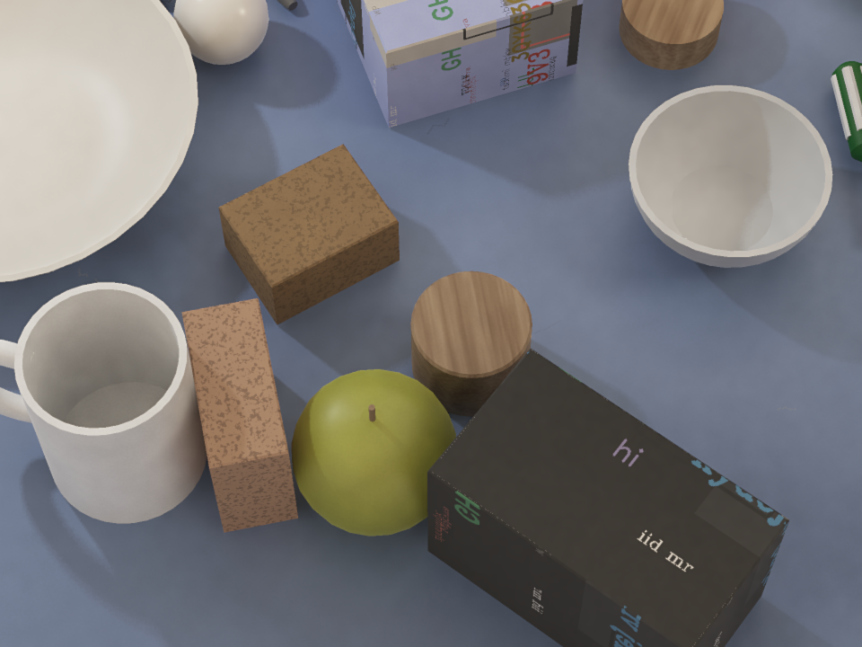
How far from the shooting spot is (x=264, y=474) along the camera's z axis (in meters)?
0.828

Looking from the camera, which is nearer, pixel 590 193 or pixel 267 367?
pixel 267 367

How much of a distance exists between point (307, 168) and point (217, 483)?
0.516ft

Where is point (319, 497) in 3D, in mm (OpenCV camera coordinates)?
(-44, 68, 834)

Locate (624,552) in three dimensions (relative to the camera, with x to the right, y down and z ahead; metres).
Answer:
(0.071, 0.084, 0.780)

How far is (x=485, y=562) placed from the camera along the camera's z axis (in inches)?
32.69

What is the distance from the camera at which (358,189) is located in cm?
90.8

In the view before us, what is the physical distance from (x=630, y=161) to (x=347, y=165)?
0.121 metres

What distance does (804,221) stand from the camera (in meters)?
0.913

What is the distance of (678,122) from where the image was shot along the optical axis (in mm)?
935

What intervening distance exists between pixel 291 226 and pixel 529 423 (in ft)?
0.511

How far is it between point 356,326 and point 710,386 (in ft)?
0.502

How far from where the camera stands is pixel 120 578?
86.0 cm

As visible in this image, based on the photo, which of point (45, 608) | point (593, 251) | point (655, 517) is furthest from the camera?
point (593, 251)

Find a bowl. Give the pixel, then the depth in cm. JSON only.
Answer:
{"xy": [729, 175], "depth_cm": 94.6}

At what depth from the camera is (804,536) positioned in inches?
34.17

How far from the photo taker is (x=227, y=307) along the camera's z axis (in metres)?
0.846

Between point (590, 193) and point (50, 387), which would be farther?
point (590, 193)
